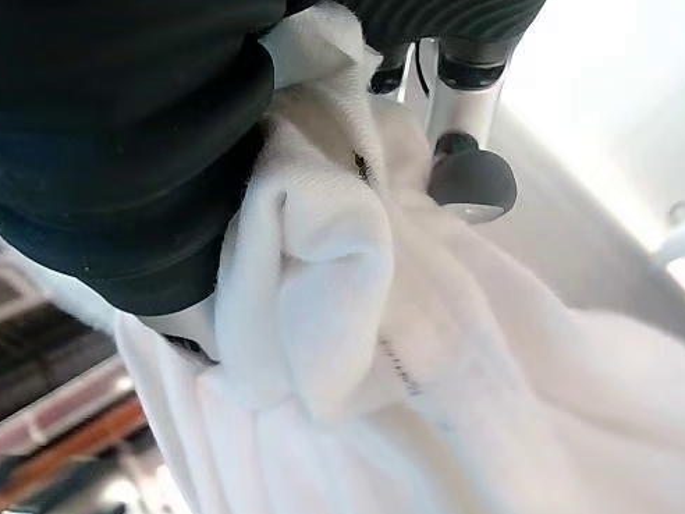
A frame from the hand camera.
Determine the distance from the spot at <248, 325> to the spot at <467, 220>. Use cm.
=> Around 10.9 centimeters
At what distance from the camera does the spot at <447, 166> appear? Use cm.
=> Around 14.9 centimeters
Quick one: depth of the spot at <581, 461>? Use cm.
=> Around 9.2 centimeters
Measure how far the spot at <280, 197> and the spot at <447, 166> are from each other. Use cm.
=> Around 9.7 centimeters
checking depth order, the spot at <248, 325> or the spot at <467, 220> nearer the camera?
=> The spot at <248, 325>
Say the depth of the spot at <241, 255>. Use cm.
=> Around 6.4 centimeters
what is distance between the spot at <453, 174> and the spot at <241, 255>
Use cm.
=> Around 10.1 centimeters
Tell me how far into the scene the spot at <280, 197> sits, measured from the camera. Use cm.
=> Around 6.3 centimeters
